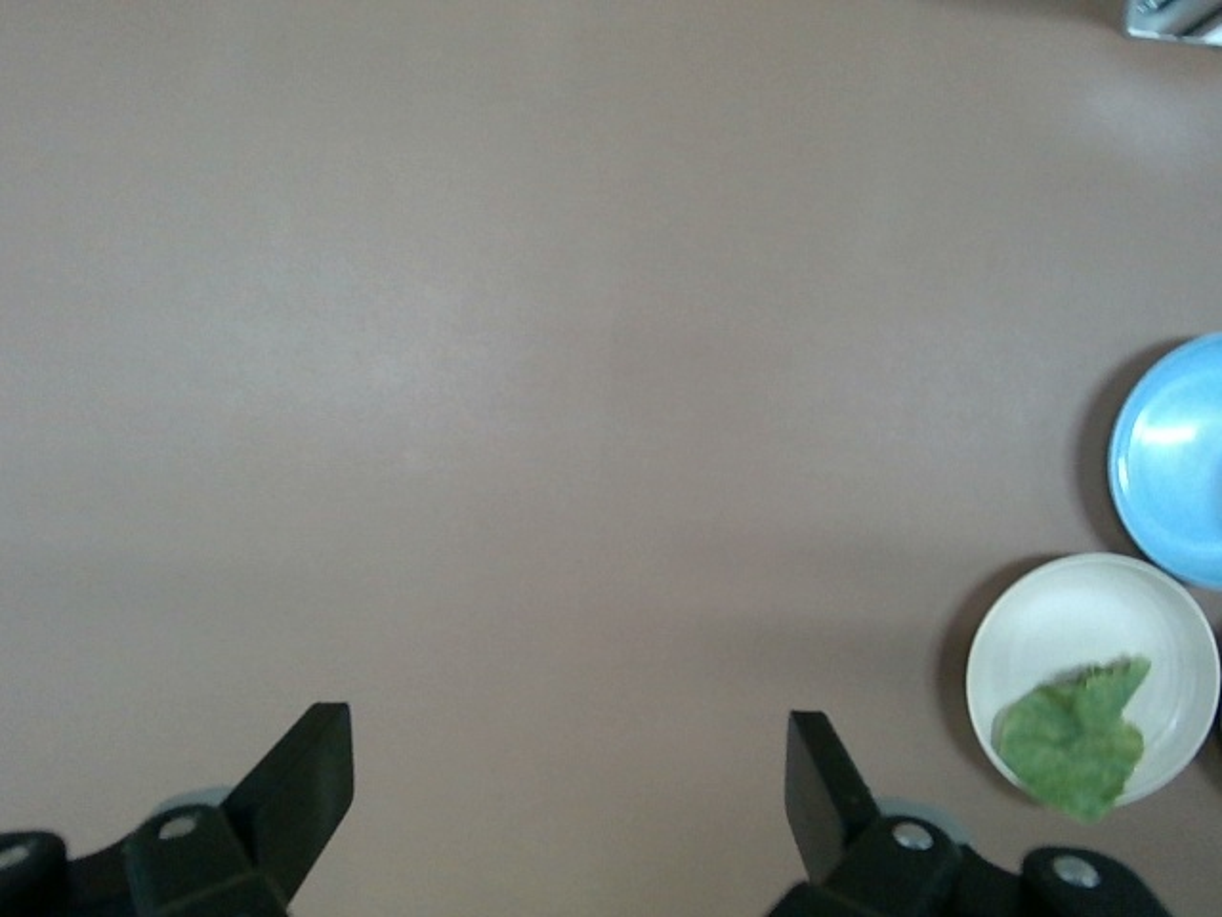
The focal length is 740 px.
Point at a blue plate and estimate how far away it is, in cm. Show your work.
Position in the image: (1177, 461)
Opposite edges: (1164, 356), (1164, 570)
Span in the image = 570 - 356 = 214 px
Actual span ≈ 16.6 cm
Depth = focal length · actual span / span in the image = 740 · 16.6 / 214 = 57.4 cm
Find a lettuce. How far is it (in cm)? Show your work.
Position in the image: (1075, 734)
Opposite edges: (993, 733), (1142, 740)
Span in the image = √((1142 - 993)² + (740 - 733)²) = 149 px
Actual span ≈ 11.4 cm
Depth = focal length · actual span / span in the image = 740 · 11.4 / 149 = 56.6 cm
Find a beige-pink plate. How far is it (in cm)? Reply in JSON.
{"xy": [1091, 621], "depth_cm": 58.9}
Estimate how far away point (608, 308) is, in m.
0.577
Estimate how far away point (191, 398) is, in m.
0.578
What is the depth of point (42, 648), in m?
0.585
